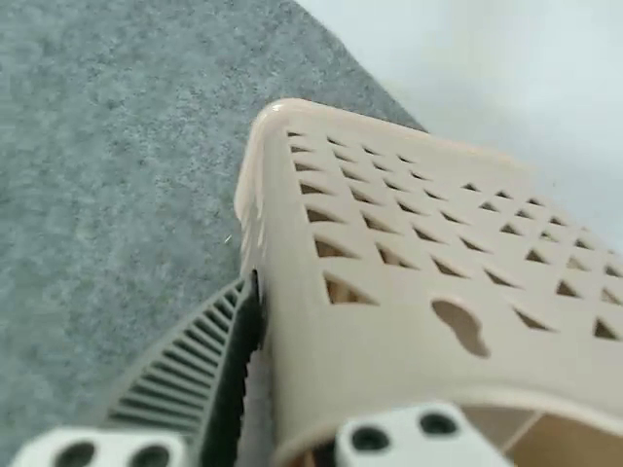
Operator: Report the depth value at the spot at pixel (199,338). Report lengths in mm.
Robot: Approximately 94 millimeters.
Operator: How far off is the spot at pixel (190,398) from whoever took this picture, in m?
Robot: About 0.078 meters.
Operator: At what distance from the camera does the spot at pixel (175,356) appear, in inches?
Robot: 3.5 inches or so.
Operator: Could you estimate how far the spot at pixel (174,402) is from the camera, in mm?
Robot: I'd estimate 77 millimeters.
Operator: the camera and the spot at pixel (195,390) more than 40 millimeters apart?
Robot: Yes
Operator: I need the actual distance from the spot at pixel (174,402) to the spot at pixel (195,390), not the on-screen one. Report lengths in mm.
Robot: About 4 millimeters, straight-line.
